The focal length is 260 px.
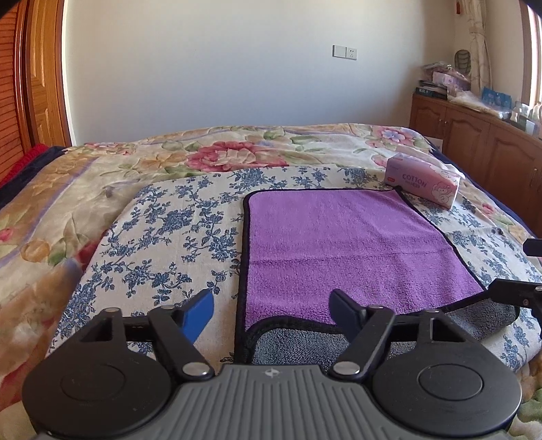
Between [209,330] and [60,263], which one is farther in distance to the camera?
[60,263]

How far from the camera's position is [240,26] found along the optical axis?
1.213 metres

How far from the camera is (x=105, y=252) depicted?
0.282 metres

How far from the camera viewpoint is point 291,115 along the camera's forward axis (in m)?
1.570

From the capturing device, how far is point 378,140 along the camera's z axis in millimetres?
843

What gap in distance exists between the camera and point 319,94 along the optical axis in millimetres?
1508

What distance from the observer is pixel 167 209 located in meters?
0.380

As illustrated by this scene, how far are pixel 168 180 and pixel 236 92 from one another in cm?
118.5

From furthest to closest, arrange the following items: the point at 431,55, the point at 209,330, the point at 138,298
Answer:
the point at 431,55 → the point at 138,298 → the point at 209,330

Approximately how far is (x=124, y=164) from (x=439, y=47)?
2.192 meters

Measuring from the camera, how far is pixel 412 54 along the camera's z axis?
4.437 ft

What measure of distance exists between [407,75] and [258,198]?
5.848 feet

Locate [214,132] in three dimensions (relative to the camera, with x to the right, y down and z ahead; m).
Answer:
(-0.191, -0.299, 0.824)

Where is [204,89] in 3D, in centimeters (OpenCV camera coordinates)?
(-41.0, -81.9, 140.6)

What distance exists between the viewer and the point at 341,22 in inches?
48.82

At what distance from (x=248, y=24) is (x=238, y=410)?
1.708 m

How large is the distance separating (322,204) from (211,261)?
19.8 centimetres

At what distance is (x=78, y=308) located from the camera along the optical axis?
0.199m

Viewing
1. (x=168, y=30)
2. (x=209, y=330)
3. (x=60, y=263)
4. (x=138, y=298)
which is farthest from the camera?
(x=168, y=30)

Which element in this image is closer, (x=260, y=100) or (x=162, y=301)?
(x=162, y=301)

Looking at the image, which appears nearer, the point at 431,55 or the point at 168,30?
the point at 168,30

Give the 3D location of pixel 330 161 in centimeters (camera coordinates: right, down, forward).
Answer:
(15.5, -15.3, 64.2)

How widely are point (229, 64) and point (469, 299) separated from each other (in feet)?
5.305
